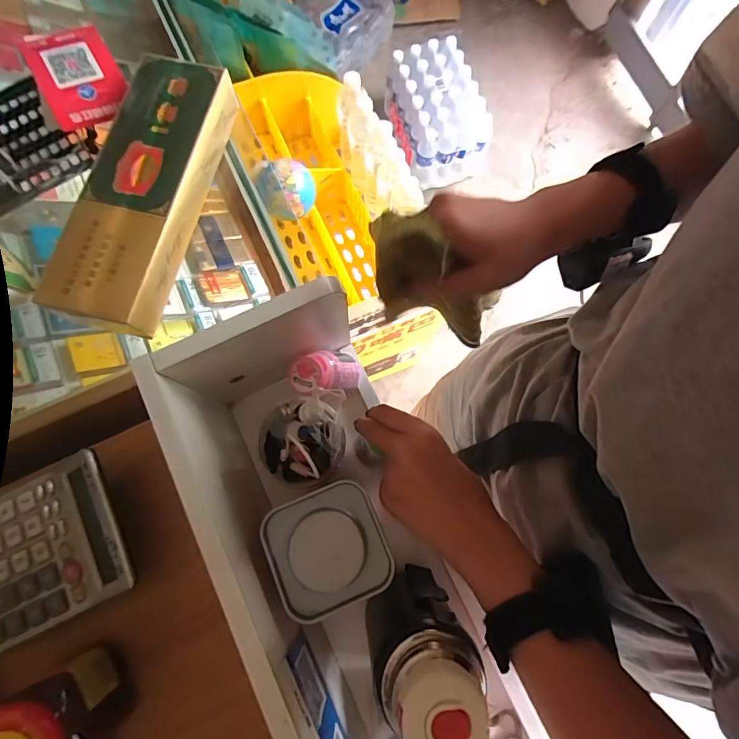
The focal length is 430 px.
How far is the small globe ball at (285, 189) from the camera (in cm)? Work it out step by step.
Opposite edges: (254, 184), (316, 184)
Actual size ~ 10.5 cm
Size in the image = 316 - 254 = 62 px
Distance from the camera = focal length * actual size / size in the image = 430 * 10.5 / 62 = 72.8 cm
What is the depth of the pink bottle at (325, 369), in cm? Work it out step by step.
Opposite edges: (288, 372), (361, 370)
Actual size ~ 7.4 cm
Size in the image = sqrt((361 - 288)**2 + (372 - 370)**2) = 73 px
Distance from the camera = focal length * actual size / size in the image = 430 * 7.4 / 73 = 43.6 cm
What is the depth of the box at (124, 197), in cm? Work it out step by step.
Opposite edges: (189, 62), (92, 321)
Actual size ~ 27.1 cm
Size in the image = sqrt((189 - 92)**2 + (321 - 62)**2) = 277 px
Distance from the camera = focal length * actual size / size in the image = 430 * 27.1 / 277 = 42.1 cm
